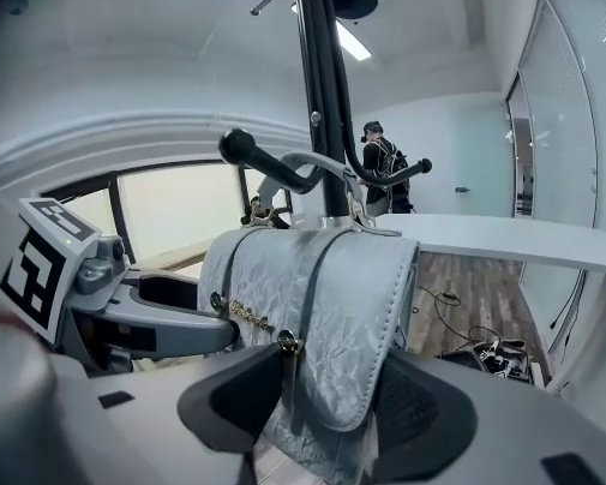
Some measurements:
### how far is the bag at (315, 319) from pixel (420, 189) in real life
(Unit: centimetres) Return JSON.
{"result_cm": 319.9}

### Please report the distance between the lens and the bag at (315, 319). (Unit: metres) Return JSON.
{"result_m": 0.084}

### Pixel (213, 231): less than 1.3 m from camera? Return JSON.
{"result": false}

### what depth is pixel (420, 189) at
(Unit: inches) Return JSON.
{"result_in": 99.1}

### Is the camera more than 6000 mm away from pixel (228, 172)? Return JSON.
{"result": false}

